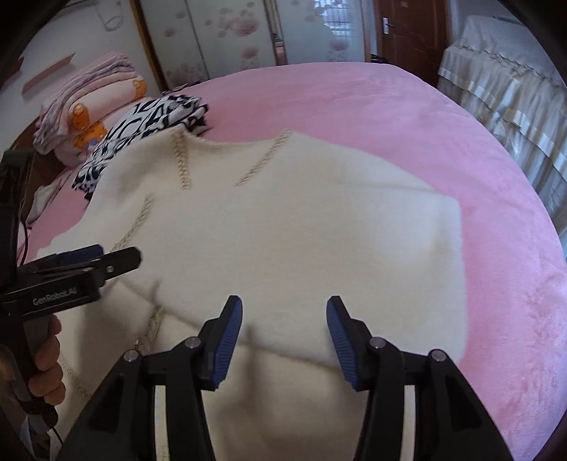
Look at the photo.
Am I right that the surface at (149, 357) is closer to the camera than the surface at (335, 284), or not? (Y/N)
Y
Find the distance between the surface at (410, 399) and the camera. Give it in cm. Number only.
10.0
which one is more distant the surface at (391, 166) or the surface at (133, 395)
surface at (391, 166)
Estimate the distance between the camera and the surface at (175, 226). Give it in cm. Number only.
24.2
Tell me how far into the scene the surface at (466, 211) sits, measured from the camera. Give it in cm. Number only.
18.8
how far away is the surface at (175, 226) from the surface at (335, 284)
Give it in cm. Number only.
19.6
